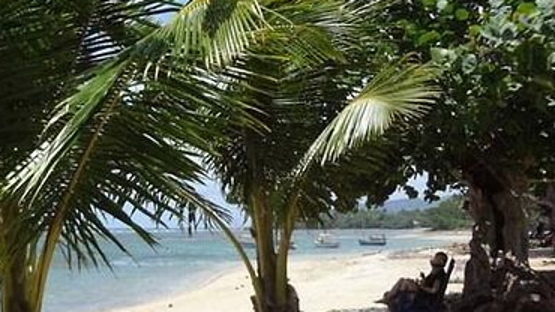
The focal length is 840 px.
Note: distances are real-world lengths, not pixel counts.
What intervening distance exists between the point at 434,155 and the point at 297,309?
8.37ft

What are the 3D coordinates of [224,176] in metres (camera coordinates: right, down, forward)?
(-0.51, 0.19, 7.98)

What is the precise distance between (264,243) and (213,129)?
3584 mm

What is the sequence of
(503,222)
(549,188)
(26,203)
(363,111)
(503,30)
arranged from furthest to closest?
(549,188) > (503,222) > (503,30) > (363,111) > (26,203)

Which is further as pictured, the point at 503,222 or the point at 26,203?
the point at 503,222

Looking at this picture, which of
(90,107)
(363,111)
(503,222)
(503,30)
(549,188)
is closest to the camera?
(90,107)

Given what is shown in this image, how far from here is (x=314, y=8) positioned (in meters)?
5.11

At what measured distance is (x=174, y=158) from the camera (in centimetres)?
409

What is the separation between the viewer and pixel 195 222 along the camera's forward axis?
714cm

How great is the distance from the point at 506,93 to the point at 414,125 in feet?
3.13

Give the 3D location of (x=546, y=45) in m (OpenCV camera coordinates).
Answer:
(2.30, -0.95, 7.57)

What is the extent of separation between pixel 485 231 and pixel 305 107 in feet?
12.3

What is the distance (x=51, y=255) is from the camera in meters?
4.52

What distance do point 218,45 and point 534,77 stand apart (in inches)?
177

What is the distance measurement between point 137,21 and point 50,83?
66cm

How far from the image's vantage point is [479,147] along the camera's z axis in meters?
9.35

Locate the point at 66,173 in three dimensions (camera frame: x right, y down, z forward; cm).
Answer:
(-104, 8, 408)

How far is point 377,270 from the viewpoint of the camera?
26295 mm

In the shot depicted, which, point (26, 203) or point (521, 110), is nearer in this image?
point (26, 203)

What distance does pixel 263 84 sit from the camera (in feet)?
22.8

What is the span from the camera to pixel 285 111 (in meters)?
7.57

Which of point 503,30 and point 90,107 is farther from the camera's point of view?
point 503,30

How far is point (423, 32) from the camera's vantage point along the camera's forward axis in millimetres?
8830
